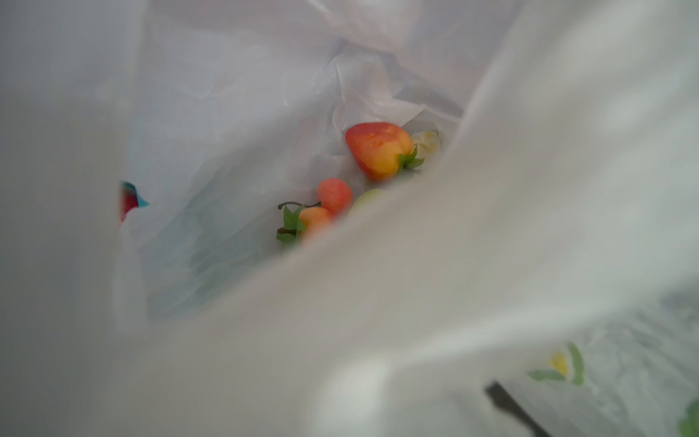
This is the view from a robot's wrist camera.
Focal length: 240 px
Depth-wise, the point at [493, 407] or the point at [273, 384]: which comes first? Of the point at [493, 407] and the point at [273, 384], the lower depth value goes to the point at [493, 407].
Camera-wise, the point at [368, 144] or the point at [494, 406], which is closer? From the camera's viewpoint, the closer of the point at [368, 144] and the point at [494, 406] is the point at [494, 406].
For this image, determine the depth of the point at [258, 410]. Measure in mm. In this image, the depth of the point at [258, 410] is roughly 82 millimetres.
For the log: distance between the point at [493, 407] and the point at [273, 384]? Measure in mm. Measured point to point, the point at [493, 407] and the point at [273, 384] are 119 millimetres apart.
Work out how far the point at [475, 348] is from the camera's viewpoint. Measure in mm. The point at [475, 348] sits 158 millimetres from the camera.
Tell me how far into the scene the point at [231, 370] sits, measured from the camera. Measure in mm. The distance between the camera and the point at [231, 370] comes out to 142 millimetres.
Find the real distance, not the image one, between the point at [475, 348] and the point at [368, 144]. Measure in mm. As the crow flies, the point at [475, 348] to the point at [368, 144] is 184 millimetres.
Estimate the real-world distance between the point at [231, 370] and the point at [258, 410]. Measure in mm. As the crow flies, the point at [231, 370] to the point at [258, 410] is 75 millimetres.
